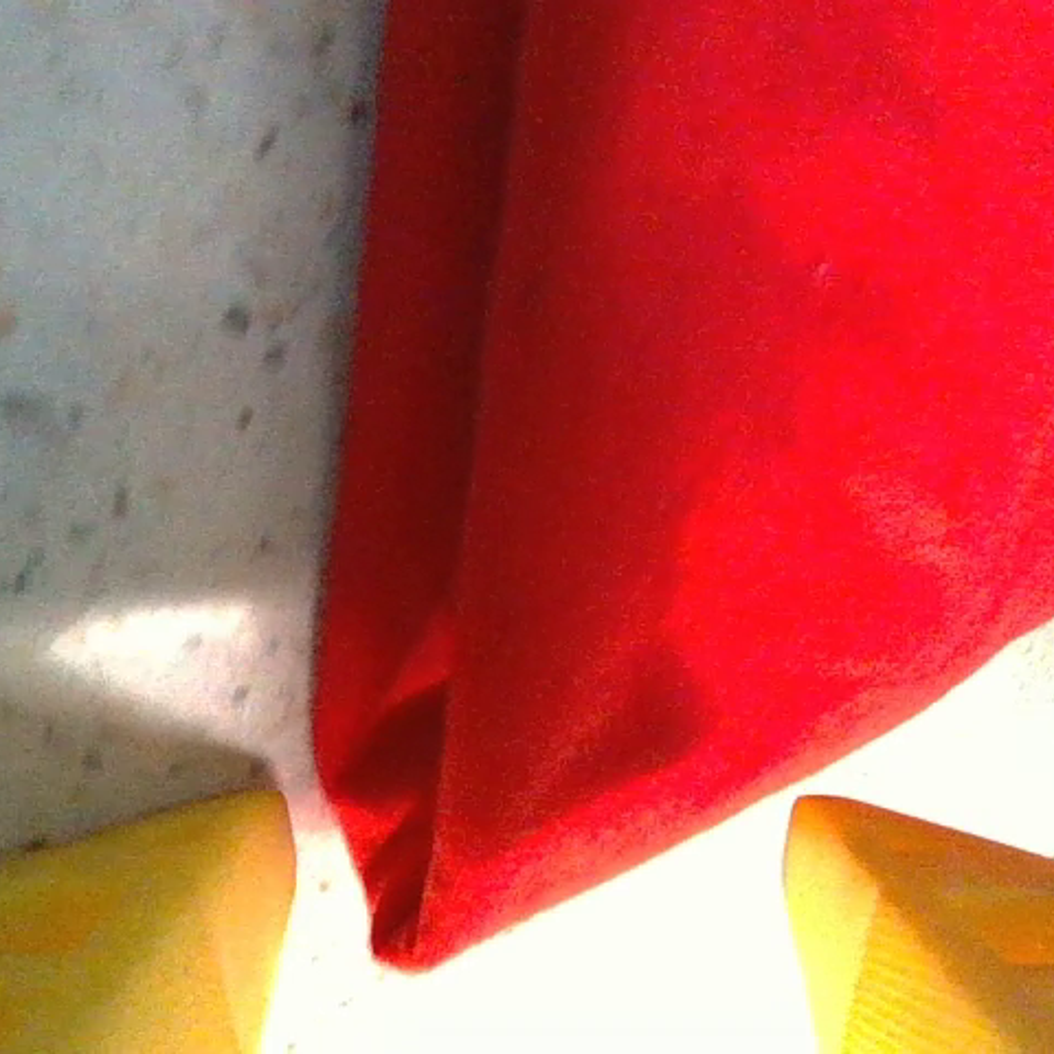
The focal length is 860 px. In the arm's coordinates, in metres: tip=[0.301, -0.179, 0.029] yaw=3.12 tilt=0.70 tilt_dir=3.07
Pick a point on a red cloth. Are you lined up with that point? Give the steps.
Red cloth: pixel (745, 440)
Spot straight below the gripper: (512, 816)
Gap right in the image ≈ 0.038 m
Gap up in the image ≈ 0.034 m
Image right, in the arm's axes = (cos(yaw), sin(yaw)) = (cos(3.12), sin(3.12)) = (-1.000, 0.022)
Image up, in the arm's axes = (-sin(yaw), cos(yaw)) = (-0.022, -1.000)
Move = gap right * image right + gap up * image up = 0.038 * (-1.000, 0.022) + 0.034 * (-0.022, -1.000) = (-0.039, -0.033) m
Goal = tip + move = (0.301, -0.179) + (-0.039, -0.033) = (0.262, -0.212) m
Length of the move = sqrt((-0.039)^2 + (-0.033)^2) = 0.051 m
Lined up (within 0.02 m)? 0.051 >= 0.02, so no
